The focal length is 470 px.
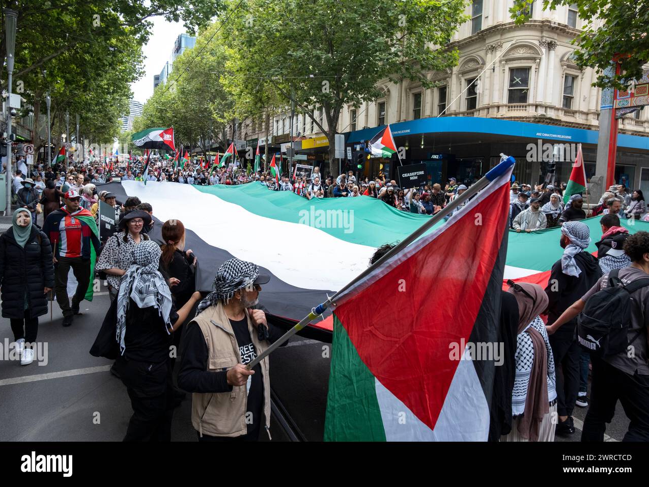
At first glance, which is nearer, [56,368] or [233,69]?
[56,368]

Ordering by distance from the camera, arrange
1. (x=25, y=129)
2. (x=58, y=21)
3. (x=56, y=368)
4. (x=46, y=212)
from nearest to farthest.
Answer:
1. (x=56, y=368)
2. (x=46, y=212)
3. (x=58, y=21)
4. (x=25, y=129)

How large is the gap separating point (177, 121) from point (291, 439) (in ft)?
200

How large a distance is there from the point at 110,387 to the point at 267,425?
3074 mm

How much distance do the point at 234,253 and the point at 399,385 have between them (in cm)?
345

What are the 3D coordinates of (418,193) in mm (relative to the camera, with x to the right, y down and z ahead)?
(2979, -1585, 14942)

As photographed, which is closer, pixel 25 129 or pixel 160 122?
pixel 25 129

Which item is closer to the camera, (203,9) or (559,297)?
(559,297)

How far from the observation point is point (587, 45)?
35.6ft

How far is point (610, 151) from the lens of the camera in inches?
620

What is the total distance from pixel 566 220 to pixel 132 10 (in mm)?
15945

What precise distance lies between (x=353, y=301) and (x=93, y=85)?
85.8 feet

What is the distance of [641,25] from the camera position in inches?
384

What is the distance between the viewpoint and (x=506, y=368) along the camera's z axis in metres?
2.77

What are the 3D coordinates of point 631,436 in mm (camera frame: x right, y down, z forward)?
(2197, 1377, 3370)

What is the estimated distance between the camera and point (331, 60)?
23.7 meters

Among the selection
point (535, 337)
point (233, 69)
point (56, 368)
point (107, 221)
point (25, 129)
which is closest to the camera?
point (535, 337)

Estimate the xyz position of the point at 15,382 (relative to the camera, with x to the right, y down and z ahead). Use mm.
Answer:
(-3478, 1568, 5338)

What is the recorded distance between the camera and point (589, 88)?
2632 cm

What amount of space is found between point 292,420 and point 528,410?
2.01 metres

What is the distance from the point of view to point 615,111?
50.2 feet

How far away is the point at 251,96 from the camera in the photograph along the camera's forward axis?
32.1m

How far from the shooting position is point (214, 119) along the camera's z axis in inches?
2228
